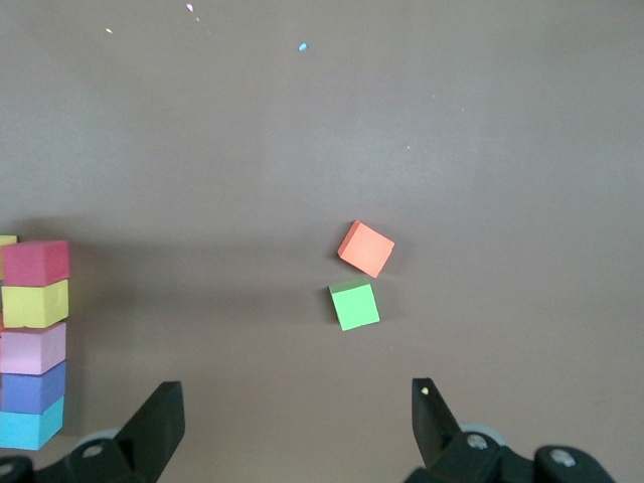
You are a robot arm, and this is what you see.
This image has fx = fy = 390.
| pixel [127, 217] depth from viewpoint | 60.9cm |
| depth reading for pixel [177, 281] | 62.4cm |
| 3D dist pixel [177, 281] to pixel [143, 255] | 6.8cm |
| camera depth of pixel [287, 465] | 67.0cm |
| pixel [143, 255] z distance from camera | 61.8cm |
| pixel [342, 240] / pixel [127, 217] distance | 34.1cm |
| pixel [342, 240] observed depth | 62.1cm |
